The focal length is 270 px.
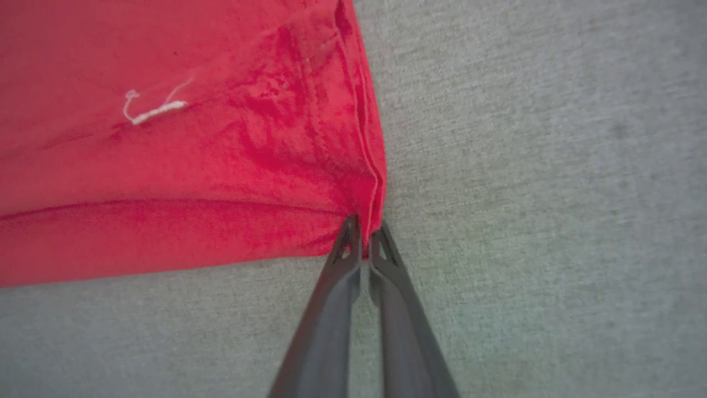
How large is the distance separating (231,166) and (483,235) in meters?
0.093

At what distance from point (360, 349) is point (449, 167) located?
2.98 inches

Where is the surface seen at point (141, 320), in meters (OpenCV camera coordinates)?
(-0.096, 0.055, 0.120)

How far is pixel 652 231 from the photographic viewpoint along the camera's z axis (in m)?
0.082

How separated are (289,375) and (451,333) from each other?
67 millimetres

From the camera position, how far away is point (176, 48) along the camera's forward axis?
102mm

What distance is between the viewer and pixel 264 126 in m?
0.098

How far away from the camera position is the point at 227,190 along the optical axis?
0.329 feet

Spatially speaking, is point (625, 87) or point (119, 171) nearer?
point (625, 87)

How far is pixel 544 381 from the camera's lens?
0.092 m

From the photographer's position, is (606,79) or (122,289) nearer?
(606,79)

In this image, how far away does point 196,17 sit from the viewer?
10.0 centimetres

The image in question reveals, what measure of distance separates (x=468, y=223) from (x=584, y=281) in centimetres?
4.1

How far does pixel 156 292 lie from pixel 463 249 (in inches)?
5.03

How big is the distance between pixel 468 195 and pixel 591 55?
5.5cm

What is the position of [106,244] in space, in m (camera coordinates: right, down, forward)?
(-0.109, 0.020, 0.117)

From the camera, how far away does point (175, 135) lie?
0.341ft

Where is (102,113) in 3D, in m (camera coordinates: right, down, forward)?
(-0.101, -0.034, 0.106)

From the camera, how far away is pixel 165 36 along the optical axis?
102 millimetres

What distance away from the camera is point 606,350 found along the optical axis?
0.087 m
